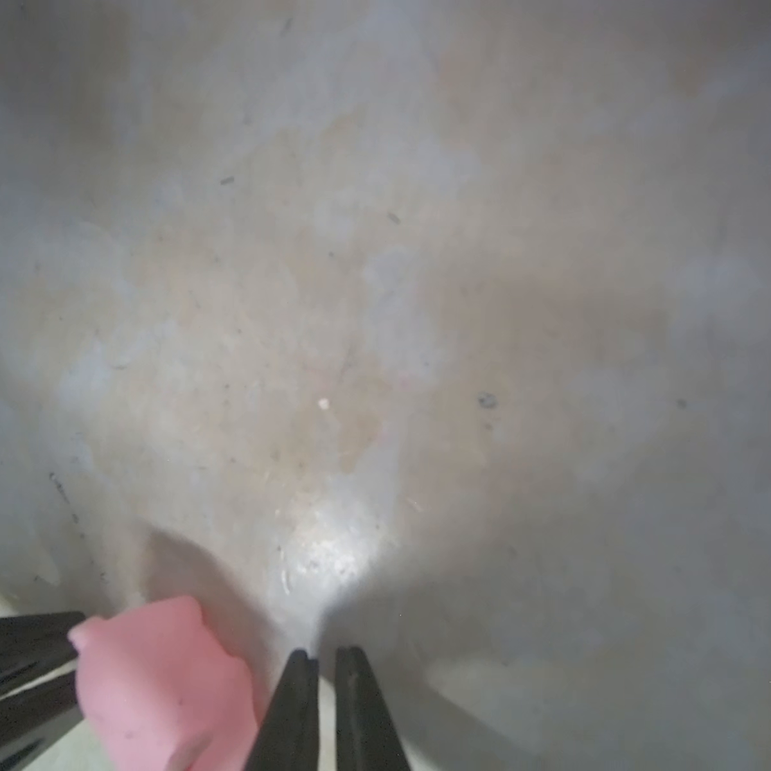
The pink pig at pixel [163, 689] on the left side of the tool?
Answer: Yep.
